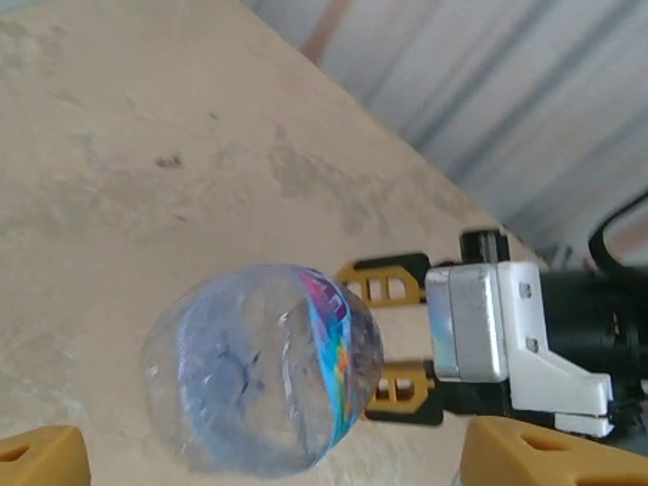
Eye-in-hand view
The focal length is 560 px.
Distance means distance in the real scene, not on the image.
Operator: How much distance lies between the point at [88, 324] and the point at [307, 218], point to point?
Robot: 279 mm
Operator: How much distance lies between the point at [49, 178] and the point at [121, 30], point to point?
Robot: 257 mm
Operator: How much distance lies between the point at [103, 264] and the point at [20, 121], point to point?
Robot: 184 mm
Operator: closer to camera: the point at [20, 121] or the point at [121, 30]?
Robot: the point at [20, 121]
Operator: What depth does the camera see the point at [49, 178] at?
Robot: 522 mm
Operator: How far back from the lens is the point at [604, 12]?
Robot: 677 mm
Operator: Estimate the distance from the camera to the point at [103, 264].
Robot: 502 mm
